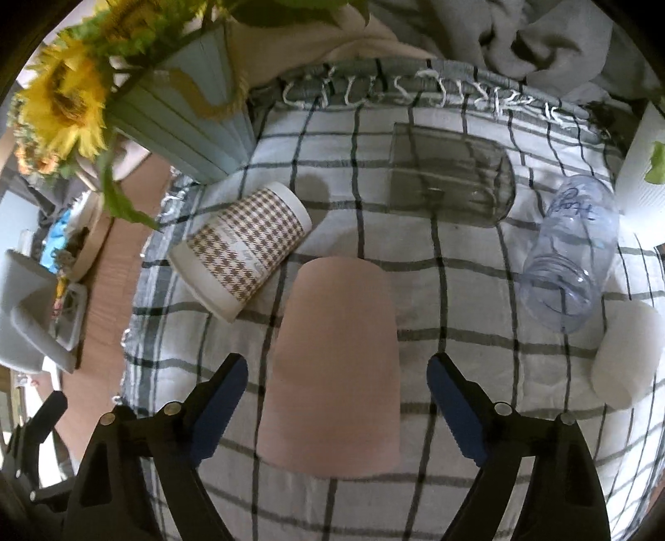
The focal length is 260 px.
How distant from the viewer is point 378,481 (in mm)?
135

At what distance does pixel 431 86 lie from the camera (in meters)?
0.217

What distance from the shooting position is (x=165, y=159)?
194 millimetres

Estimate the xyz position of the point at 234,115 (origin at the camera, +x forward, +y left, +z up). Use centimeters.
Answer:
(19.3, 9.8, 16.5)

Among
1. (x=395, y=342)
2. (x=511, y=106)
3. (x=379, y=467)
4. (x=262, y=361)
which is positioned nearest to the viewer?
(x=379, y=467)

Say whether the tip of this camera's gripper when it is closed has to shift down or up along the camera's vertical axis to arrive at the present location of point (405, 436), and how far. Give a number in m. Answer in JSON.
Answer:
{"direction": "down", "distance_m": 0.062}

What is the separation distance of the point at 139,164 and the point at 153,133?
12.54 inches

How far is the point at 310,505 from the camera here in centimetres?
13.5

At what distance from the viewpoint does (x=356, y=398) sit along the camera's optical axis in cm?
10.1

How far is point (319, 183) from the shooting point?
22.0cm

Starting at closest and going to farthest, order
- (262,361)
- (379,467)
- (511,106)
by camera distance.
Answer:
(379,467) → (262,361) → (511,106)

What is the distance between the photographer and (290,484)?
14.2cm

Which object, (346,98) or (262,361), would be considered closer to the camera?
(262,361)

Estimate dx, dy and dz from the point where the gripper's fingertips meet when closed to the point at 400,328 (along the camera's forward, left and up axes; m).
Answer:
(0.038, -0.042, 0.008)

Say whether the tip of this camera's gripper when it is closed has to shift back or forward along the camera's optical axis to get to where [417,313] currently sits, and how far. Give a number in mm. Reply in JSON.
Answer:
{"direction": "forward", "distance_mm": 39}

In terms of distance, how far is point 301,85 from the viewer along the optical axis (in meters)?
0.246

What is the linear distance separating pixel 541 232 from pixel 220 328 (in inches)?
9.93

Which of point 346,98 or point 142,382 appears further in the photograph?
point 346,98

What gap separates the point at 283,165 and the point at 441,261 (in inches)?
7.02

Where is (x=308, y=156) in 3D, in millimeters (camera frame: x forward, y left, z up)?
(235, 28, 131)

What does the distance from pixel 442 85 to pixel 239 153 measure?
249 millimetres

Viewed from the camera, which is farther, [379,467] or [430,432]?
[430,432]

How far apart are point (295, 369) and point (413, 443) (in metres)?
0.100

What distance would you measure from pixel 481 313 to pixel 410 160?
0.483 ft

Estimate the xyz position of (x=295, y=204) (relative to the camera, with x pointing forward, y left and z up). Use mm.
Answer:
(166, 28, 55)

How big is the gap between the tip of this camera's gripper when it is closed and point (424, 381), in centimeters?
6.6

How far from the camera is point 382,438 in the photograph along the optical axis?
3.81 inches
